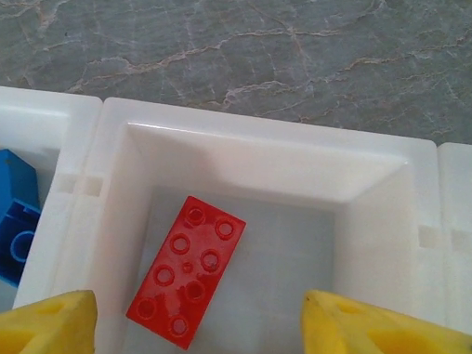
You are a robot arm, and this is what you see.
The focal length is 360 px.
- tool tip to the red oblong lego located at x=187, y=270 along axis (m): 0.061
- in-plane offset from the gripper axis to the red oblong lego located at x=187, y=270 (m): left 0.005 and down 0.041
